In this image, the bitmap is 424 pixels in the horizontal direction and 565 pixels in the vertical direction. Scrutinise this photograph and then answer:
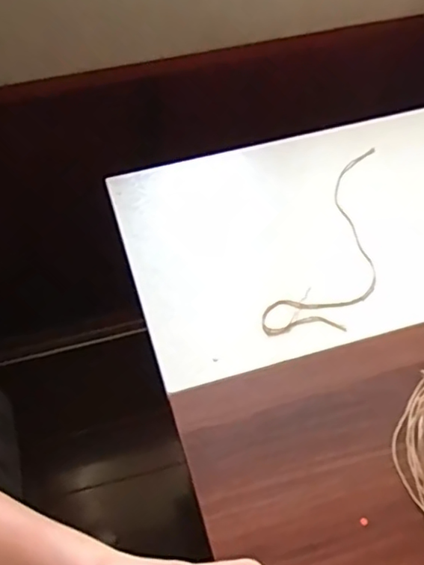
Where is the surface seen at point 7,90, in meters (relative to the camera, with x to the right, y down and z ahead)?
(-0.312, -0.293, 0.851)

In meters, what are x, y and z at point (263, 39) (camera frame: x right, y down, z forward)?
(0.085, -0.401, 0.929)

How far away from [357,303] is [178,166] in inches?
10.49

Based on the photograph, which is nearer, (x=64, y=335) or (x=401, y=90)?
(x=401, y=90)

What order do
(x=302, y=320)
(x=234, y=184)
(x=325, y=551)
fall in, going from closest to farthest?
1. (x=325, y=551)
2. (x=302, y=320)
3. (x=234, y=184)

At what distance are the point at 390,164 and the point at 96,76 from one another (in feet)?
1.53

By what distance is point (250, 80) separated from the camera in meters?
0.93

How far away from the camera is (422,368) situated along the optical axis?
1.730 ft

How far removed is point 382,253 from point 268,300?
144 millimetres

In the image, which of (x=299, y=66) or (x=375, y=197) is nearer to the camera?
(x=375, y=197)

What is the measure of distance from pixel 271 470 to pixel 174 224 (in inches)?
11.26

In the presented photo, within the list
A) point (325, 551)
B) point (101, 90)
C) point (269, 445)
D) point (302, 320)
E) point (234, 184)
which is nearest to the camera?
point (325, 551)

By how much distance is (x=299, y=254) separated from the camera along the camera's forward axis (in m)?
0.60

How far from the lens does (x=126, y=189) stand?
2.185 feet

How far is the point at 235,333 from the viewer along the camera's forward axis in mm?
554

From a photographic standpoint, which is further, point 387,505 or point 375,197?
point 375,197

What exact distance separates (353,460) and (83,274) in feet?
3.11

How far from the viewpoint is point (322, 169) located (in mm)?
683

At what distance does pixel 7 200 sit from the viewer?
41.27 inches

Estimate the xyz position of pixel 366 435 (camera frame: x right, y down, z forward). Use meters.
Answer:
(0.136, 0.134, 0.494)

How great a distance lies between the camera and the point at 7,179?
1.00m

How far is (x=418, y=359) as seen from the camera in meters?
0.53

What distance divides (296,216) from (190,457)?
0.30 metres
